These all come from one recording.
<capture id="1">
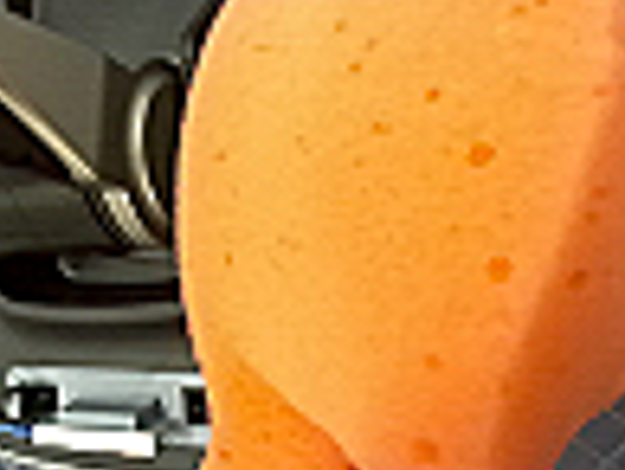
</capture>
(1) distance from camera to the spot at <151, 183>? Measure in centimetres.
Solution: roughly 34 cm
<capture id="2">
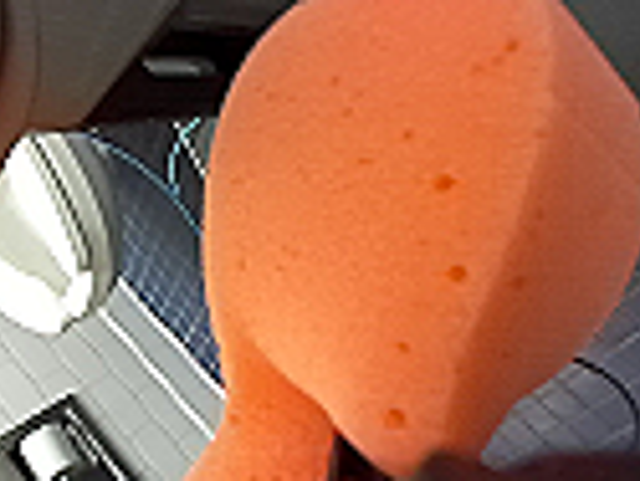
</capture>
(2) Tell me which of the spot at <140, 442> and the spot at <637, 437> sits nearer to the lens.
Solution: the spot at <637, 437>
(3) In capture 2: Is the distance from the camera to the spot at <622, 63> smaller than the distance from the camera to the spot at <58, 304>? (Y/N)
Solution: Y
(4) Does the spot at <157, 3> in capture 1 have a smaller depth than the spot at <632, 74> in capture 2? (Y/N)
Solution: N
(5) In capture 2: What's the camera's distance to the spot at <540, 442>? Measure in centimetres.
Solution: roughly 80 cm
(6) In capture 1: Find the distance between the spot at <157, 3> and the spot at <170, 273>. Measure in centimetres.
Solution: roughly 23 cm
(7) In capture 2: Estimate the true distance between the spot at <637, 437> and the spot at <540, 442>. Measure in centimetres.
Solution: roughly 15 cm
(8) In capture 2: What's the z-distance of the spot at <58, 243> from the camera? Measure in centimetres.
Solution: roughly 81 cm
